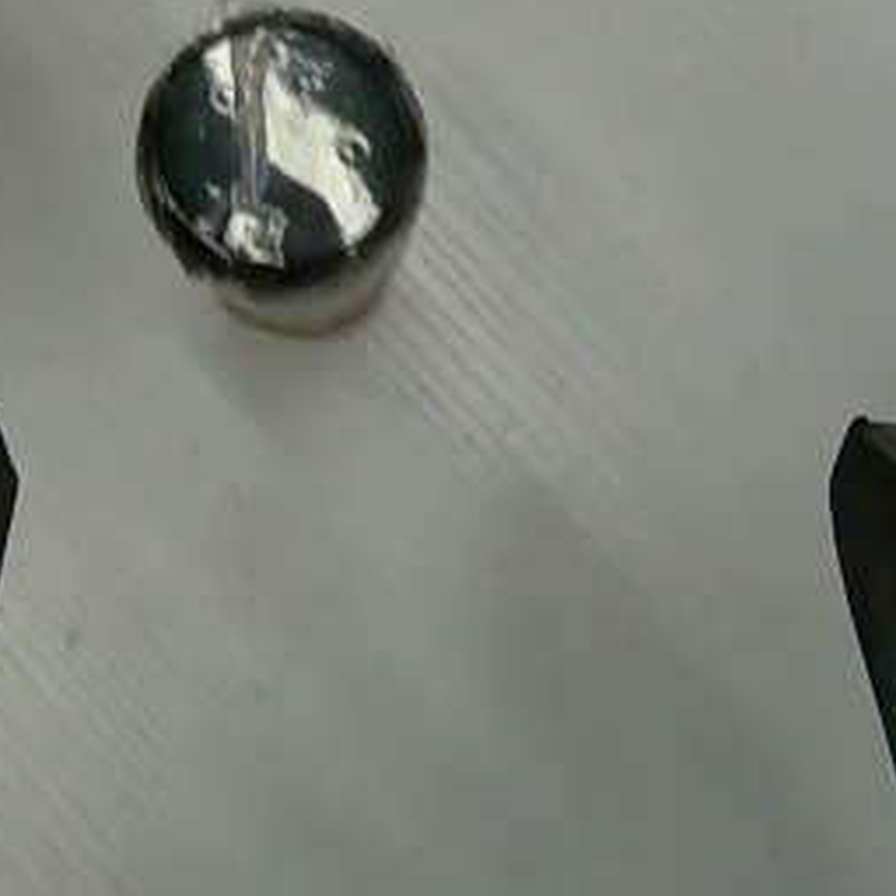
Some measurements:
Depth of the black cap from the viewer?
approx. 7.5 inches
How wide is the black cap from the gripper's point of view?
approx. 1.6 inches
